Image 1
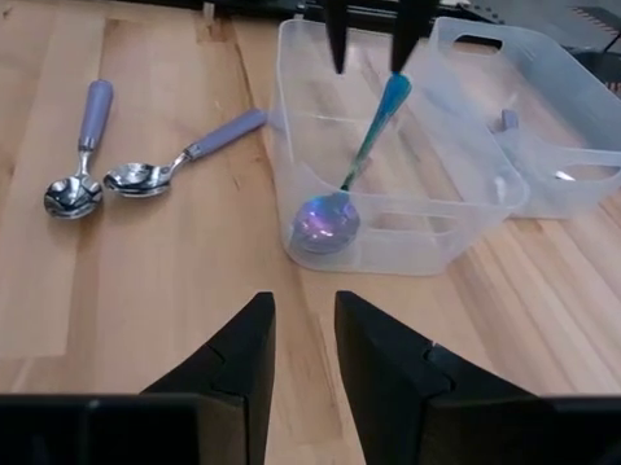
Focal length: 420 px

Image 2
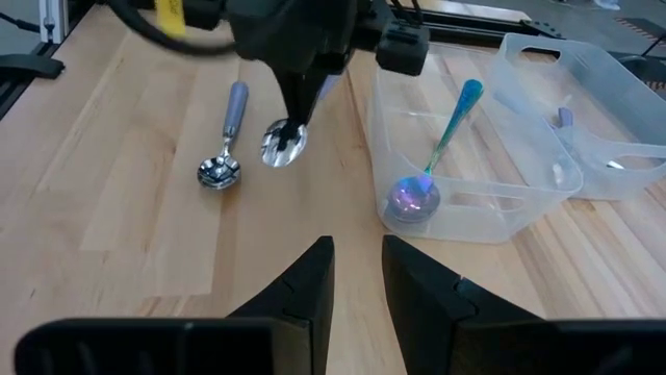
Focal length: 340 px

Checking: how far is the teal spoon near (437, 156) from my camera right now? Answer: I'd estimate 0.349 m.
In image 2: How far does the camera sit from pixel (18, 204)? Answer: That's 0.246 m.
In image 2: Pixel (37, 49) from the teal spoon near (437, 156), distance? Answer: About 0.446 m.
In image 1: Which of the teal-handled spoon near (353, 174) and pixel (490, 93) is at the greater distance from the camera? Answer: pixel (490, 93)
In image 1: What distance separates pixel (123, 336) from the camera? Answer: 0.220 m or so.
